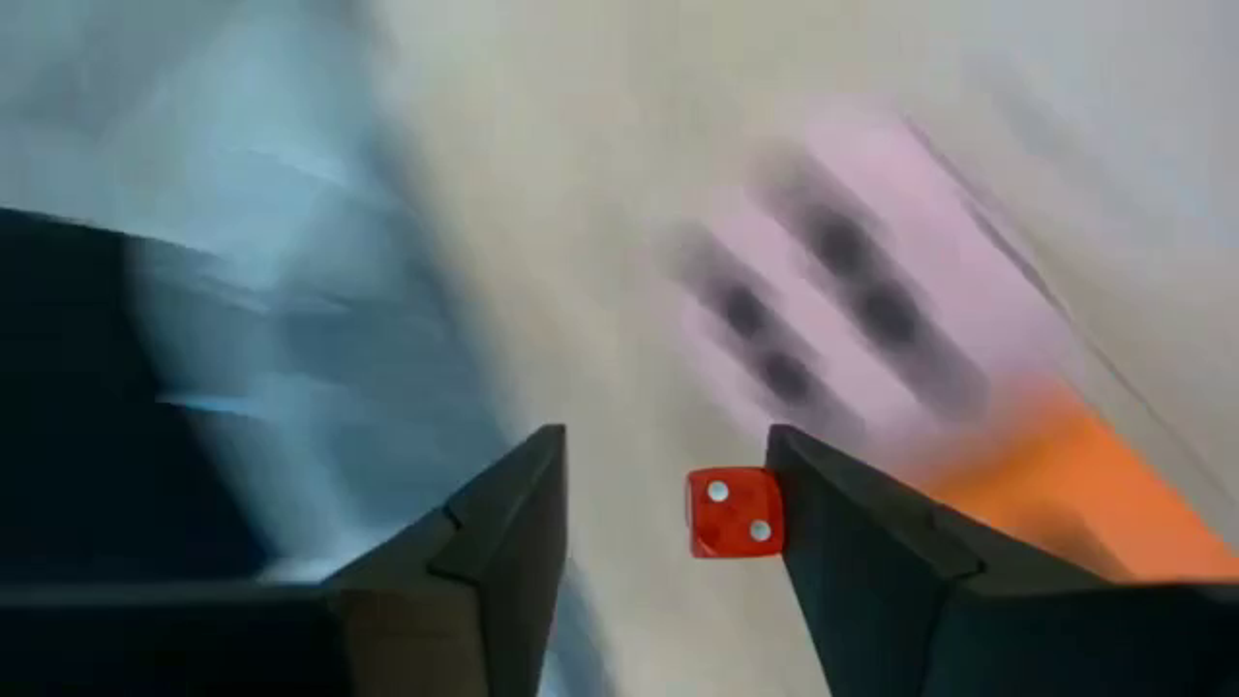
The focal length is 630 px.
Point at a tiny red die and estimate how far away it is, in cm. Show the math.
Pixel: (736, 514)
Edges: (688, 513), (783, 513)
Span in pixels = 783 − 688 = 95 px
Actual span ≈ 1.5 cm
Depth = focal length × actual span / span in pixels = 630 × 1.5 / 95 = 9.9 cm
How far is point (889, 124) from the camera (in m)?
0.216
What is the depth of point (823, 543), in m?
0.085
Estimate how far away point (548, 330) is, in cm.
27.6
